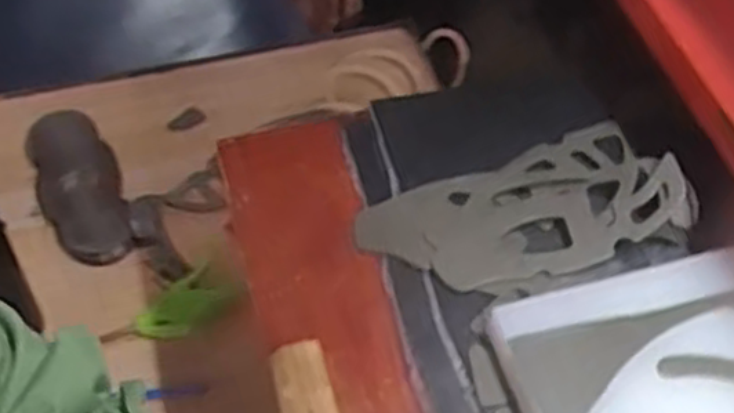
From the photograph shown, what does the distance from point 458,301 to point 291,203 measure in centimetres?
14.4

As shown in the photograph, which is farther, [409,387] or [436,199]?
[436,199]

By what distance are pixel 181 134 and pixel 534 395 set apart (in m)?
0.638

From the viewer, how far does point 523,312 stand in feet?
1.919

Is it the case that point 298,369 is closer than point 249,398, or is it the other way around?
point 298,369

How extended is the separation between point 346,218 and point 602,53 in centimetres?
23.8

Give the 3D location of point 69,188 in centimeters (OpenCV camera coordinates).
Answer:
(-31.1, -1.9, 102.0)

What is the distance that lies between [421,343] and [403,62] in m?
0.594

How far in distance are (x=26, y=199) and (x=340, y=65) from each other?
368mm

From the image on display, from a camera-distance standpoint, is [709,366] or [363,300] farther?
[363,300]

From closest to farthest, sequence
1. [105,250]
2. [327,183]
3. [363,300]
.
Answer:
1. [363,300]
2. [327,183]
3. [105,250]

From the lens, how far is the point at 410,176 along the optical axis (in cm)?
69.3

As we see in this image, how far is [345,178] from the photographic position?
69.8 centimetres

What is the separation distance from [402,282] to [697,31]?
24.9 cm

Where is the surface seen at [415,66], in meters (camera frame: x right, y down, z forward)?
(0.060, -0.170, 1.171)

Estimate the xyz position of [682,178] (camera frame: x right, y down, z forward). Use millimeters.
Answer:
(211, -18, 640)

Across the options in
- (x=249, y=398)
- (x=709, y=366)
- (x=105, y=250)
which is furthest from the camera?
(x=105, y=250)

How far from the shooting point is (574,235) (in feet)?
2.119

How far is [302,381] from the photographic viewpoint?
0.570 m

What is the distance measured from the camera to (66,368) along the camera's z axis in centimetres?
42.8

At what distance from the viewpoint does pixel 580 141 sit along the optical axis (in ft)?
2.335

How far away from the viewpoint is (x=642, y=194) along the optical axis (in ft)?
2.118

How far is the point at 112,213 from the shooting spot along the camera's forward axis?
0.991 metres
